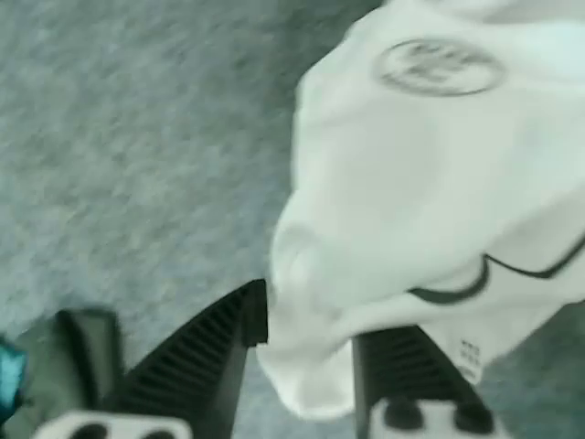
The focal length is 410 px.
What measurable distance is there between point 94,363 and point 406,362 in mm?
172

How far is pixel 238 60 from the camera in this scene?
17.8 cm

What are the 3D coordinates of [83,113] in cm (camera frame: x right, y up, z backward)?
(-9.5, 4.9, -19.0)

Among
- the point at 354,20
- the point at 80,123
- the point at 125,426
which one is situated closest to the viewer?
the point at 125,426

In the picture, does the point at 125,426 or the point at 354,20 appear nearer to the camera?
the point at 125,426

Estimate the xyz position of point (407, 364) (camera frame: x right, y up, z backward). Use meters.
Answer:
(0.026, -0.032, -0.091)

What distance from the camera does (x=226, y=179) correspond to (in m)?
0.190

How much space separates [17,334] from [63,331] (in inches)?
1.68

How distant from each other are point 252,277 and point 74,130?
0.107 meters

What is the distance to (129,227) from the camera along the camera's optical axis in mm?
200

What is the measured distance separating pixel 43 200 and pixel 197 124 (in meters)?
0.086

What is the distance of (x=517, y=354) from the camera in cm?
19.6

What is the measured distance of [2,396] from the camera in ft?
0.721

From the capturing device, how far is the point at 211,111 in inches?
7.24

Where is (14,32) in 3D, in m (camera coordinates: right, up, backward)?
(-0.125, 0.085, -0.185)

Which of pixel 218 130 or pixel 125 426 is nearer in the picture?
pixel 125 426

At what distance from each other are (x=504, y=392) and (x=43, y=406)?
0.730 feet

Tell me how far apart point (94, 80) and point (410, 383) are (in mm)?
179

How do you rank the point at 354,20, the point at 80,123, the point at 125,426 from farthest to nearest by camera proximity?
1. the point at 80,123
2. the point at 354,20
3. the point at 125,426

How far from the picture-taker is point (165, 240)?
7.85 inches

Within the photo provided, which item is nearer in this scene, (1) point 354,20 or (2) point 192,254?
(1) point 354,20

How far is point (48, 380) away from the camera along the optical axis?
195mm

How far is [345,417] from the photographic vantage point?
0.211 m
